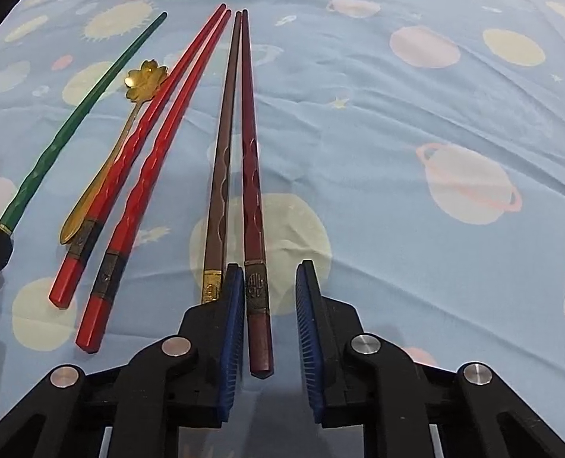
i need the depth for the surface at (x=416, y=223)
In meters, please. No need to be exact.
approximately 0.14 m
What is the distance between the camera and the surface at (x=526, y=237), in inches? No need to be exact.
approximately 5 in
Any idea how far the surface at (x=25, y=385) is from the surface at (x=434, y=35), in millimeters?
approximately 297 mm
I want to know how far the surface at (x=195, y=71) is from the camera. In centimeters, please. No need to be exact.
approximately 19 cm
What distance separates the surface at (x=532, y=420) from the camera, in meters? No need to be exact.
approximately 0.05 m
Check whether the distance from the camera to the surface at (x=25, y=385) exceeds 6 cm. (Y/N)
Y
